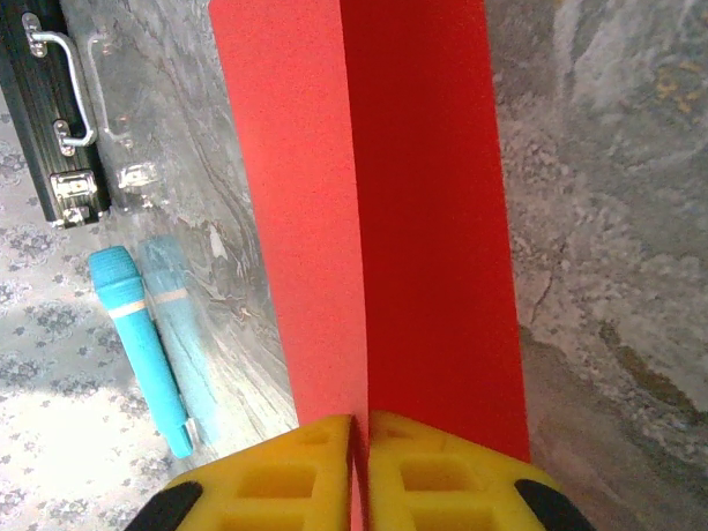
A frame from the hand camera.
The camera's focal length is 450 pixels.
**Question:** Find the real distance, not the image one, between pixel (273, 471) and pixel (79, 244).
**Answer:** 0.716 meters.

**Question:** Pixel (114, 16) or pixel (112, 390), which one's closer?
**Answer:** Pixel (114, 16).

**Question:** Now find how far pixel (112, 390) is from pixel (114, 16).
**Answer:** 0.603 meters.

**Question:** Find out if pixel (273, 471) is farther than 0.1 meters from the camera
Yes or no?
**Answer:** No.

